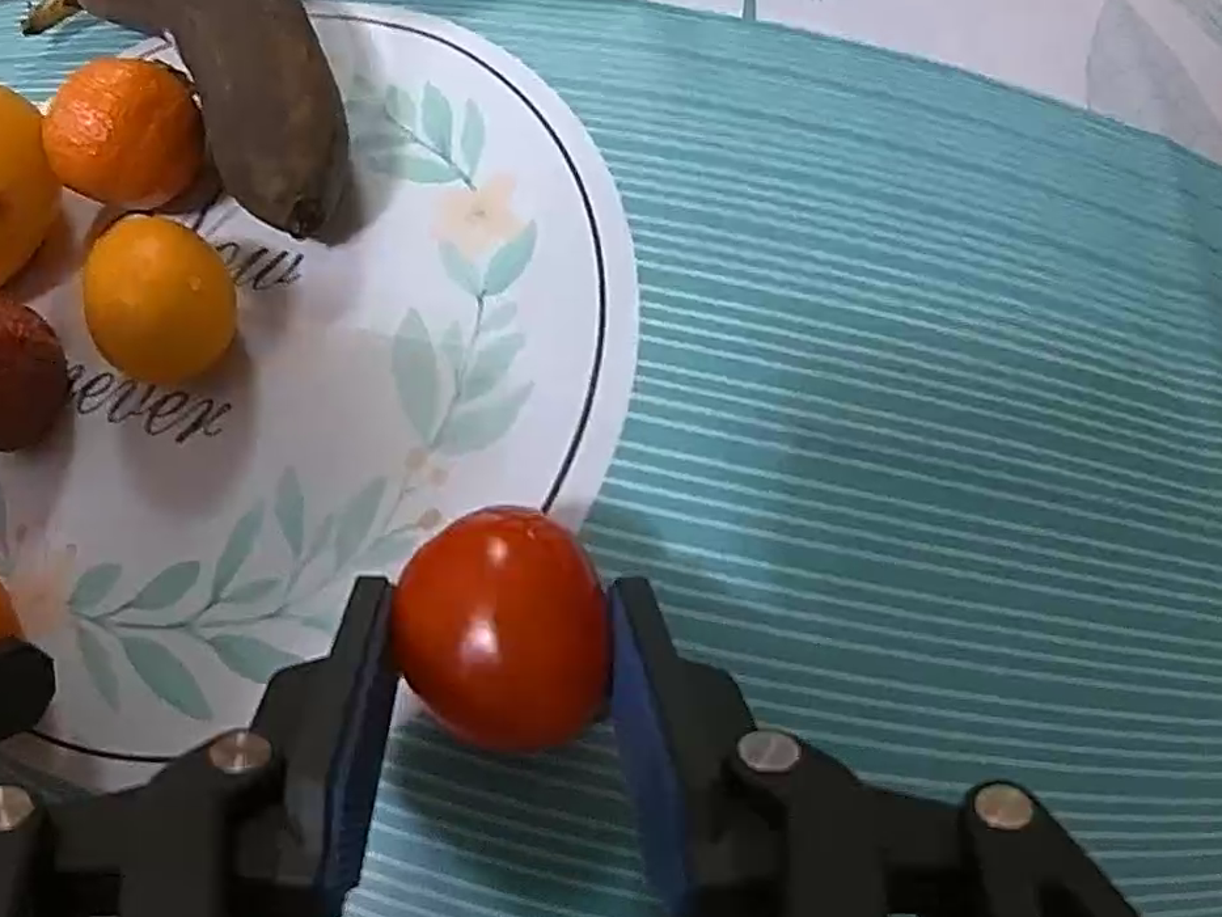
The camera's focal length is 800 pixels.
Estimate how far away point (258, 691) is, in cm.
13.5
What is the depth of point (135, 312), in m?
0.140
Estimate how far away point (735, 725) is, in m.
0.085
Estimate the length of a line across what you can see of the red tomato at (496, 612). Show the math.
Physical span ≈ 3.6 cm
Endpoints: (478, 511), (521, 751)
Span in the image = √((521 - 478)² + (751 - 511)²) = 244 px
